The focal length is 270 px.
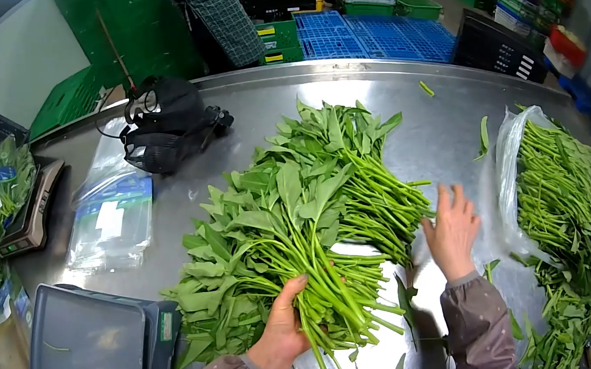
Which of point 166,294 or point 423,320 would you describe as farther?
point 166,294

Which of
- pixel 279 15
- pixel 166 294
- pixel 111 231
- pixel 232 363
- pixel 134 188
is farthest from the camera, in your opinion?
pixel 279 15

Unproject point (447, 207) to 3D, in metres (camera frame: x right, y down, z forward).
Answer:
(0.230, 0.028, 0.356)

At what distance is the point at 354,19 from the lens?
2219 mm

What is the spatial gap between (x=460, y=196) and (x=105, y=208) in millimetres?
783

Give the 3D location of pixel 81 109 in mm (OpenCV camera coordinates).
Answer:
(-1130, -449, 1058)

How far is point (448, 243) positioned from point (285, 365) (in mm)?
269

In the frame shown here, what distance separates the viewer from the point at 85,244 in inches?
20.36

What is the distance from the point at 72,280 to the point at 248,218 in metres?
0.523

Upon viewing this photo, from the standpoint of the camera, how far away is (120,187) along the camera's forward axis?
0.582 m

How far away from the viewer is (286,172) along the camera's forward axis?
0.417 meters

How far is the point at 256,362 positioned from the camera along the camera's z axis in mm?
270

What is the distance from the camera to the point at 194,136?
0.591 meters

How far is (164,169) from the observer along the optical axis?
627 millimetres

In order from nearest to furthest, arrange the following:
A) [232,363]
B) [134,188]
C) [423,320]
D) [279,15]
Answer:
[232,363], [423,320], [134,188], [279,15]

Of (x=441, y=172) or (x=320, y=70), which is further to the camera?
(x=320, y=70)

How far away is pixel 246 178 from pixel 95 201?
0.466 meters

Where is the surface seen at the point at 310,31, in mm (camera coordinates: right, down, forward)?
(155, -1372, 2112)

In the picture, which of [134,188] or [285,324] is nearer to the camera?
[285,324]

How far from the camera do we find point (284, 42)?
154.0 centimetres

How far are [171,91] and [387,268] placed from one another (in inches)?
27.98

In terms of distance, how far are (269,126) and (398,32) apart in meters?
2.232

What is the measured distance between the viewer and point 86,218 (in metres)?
0.557
